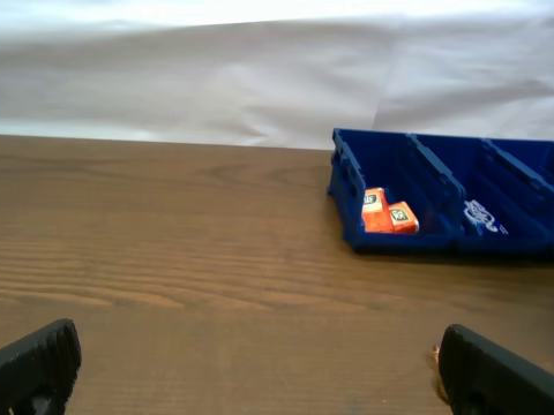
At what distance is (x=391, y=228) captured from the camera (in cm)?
39.5

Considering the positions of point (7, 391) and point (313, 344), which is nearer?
point (7, 391)

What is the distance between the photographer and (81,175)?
1.597ft

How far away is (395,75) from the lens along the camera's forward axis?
22.14 inches

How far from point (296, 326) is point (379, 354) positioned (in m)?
0.068

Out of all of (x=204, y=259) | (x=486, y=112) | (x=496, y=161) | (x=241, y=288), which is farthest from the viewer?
(x=486, y=112)

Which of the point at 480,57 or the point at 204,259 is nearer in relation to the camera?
the point at 204,259

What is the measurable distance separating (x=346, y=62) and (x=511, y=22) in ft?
0.745

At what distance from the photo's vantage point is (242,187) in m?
0.500

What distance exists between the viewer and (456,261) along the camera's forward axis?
0.409 metres

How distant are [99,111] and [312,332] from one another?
0.471m

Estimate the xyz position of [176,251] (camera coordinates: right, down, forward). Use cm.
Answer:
(-10.3, 4.5, 37.6)

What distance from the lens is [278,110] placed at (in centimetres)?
58.1

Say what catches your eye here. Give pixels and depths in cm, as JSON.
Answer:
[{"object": "blue tin", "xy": [479, 213], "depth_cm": 44.8}]

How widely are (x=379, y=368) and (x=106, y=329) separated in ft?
0.704

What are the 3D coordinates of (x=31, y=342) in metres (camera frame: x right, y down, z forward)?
(-0.055, 0.030, 0.079)

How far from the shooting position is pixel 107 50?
0.521m

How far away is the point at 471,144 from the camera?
1.624 feet
